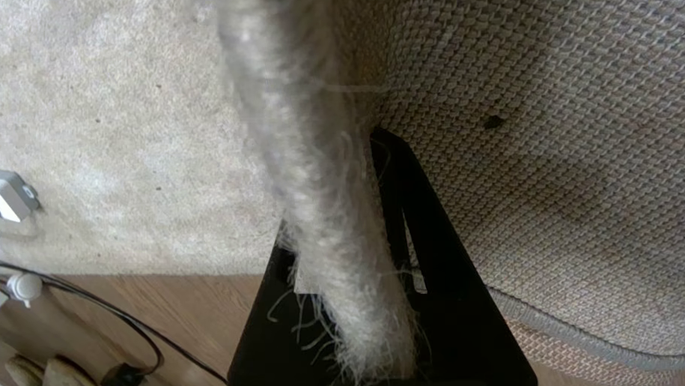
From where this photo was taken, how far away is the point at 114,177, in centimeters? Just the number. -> 46.6
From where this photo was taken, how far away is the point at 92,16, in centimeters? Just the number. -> 32.7
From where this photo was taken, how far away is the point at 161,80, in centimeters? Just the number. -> 35.0
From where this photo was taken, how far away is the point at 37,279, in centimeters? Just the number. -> 76.5
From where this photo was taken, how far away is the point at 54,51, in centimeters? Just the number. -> 36.7
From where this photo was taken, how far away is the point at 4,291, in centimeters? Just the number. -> 75.2
